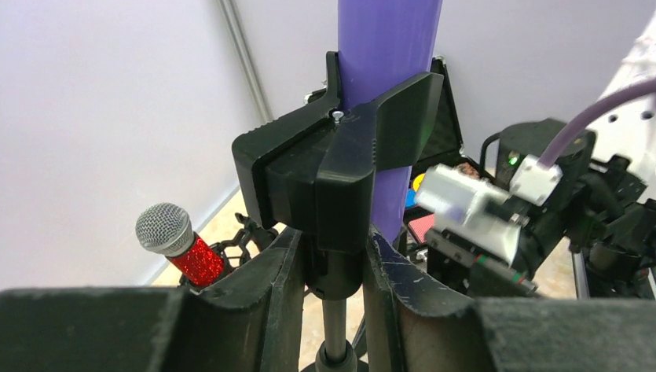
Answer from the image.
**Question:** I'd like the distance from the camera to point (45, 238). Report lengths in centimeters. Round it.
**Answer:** about 54 cm

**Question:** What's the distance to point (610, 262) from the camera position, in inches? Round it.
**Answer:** about 17 in

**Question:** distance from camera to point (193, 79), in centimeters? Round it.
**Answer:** about 76 cm

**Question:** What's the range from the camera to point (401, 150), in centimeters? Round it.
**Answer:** about 12 cm

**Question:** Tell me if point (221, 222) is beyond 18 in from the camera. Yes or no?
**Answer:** yes

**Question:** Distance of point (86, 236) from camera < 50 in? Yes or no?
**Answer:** yes

